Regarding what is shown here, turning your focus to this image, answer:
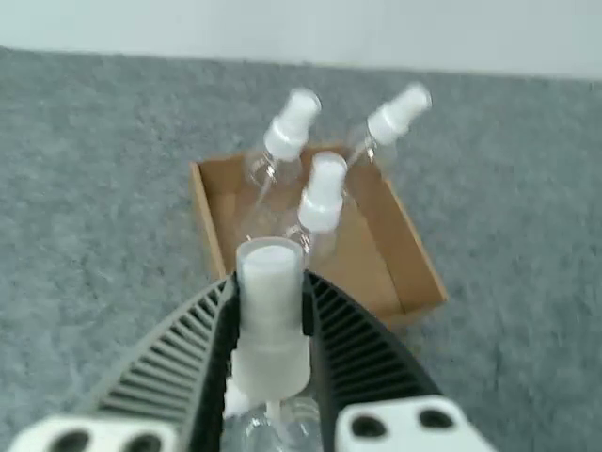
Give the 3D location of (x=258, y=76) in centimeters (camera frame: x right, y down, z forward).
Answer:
(-4.3, -15.3, 43.1)

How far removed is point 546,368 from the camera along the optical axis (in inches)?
12.72

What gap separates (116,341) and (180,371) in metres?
0.21

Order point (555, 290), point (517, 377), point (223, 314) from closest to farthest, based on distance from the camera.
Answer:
point (223, 314) < point (517, 377) < point (555, 290)

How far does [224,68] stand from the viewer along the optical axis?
42.7 cm

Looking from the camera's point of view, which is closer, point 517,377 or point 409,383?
point 409,383

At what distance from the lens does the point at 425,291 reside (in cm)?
30.3

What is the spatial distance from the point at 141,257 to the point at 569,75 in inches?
22.92

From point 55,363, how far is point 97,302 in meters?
0.04

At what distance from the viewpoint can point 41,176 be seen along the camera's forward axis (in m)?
0.32

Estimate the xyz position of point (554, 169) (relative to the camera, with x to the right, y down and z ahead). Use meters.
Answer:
(0.268, -0.061, 0.450)

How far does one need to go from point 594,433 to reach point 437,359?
127 mm

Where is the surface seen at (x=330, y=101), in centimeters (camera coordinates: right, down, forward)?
(3.0, -12.9, 43.4)

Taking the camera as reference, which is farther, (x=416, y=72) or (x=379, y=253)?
(x=416, y=72)

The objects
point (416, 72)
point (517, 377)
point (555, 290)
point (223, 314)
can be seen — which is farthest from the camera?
point (416, 72)

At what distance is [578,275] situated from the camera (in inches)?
14.78

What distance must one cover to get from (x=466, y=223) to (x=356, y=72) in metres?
0.20

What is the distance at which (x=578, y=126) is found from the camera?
49.8 cm

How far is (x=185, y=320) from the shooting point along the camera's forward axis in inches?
4.24

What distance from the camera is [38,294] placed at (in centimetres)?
27.9

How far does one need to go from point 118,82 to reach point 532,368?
16.60 inches

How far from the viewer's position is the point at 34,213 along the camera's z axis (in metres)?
0.31

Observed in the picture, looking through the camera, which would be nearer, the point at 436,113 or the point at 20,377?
the point at 20,377
